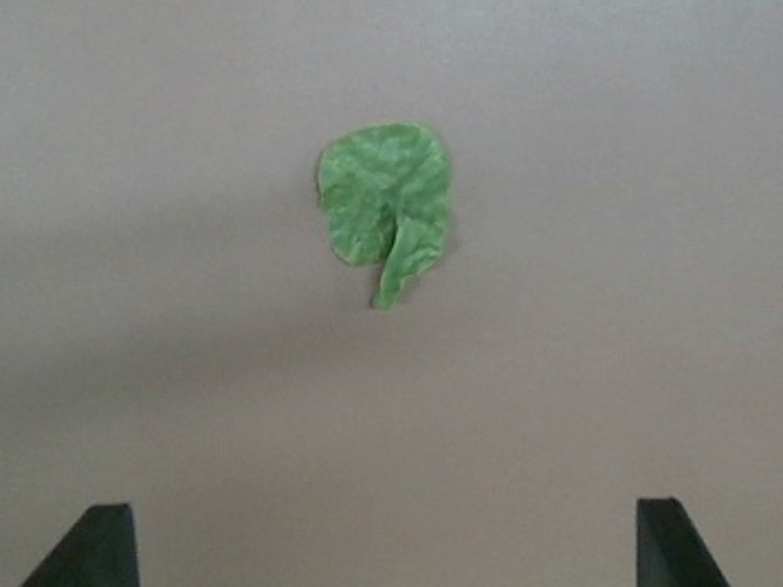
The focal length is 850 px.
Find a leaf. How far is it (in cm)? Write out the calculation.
Position in the image: (383, 176)
Opposite edges: (384, 126), (384, 306)
Size in the image = 306 - 126 = 180 px
Physical size: about 13.8 cm
Depth = focal length * physical size / size in the image = 850 * 13.8 / 180 = 65.2 cm
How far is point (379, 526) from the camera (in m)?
0.69
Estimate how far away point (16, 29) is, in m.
0.62
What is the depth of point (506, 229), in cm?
65.4
